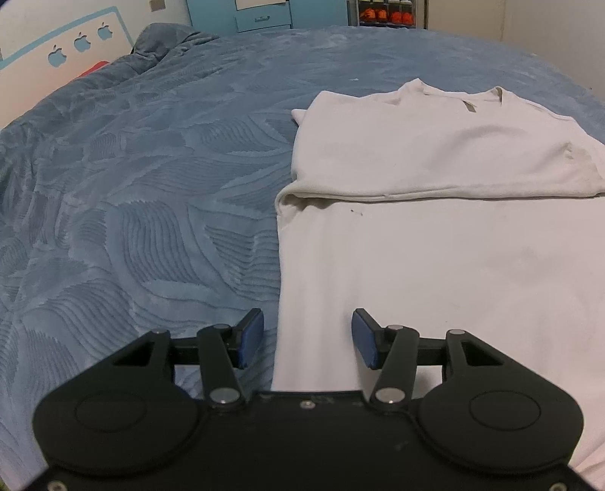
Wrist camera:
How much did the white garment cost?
I can't tell its price from the photo.
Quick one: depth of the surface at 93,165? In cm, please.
38.3cm.
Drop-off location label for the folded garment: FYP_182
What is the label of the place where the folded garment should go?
FYP_182
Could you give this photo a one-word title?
Bedroom
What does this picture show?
A white garment lies partly folded on a blue patterned bedspread, with a black two-fingered gripper in the foreground and blue furniture in the background.
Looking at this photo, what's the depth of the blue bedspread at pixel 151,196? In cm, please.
28.9cm.
